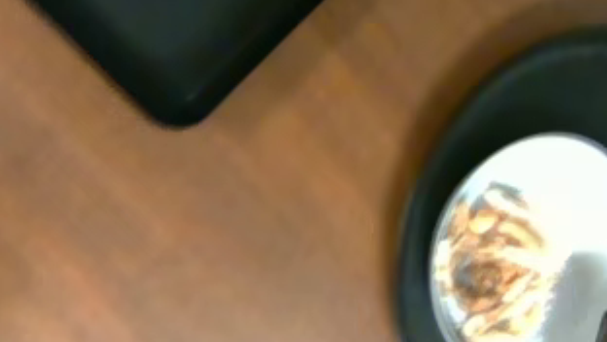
**Question:** From the camera, how far is the surface at (495, 278)? (in centimeters)
**Answer:** About 46.7 cm

**Question:** Tell me which of the surface at (602, 88) and the surface at (285, 236) sits nearer to the lens.
**Answer:** The surface at (285, 236)

**Question:** How far does the camera sit from the surface at (178, 123)? (in centimeters)
**Answer:** About 39.1 cm

**Question:** Estimate the distance that separates the surface at (285, 236) and the surface at (213, 195). (in centimeters)
**Answer:** About 5.7 cm

**Question:** Calculate the distance from the surface at (123, 102) to the surface at (265, 210). (in centimeters)
**Answer:** About 11.6 cm

**Question:** At what distance from the camera does the surface at (213, 195) appear? (in centimeters)
**Answer:** About 41.0 cm

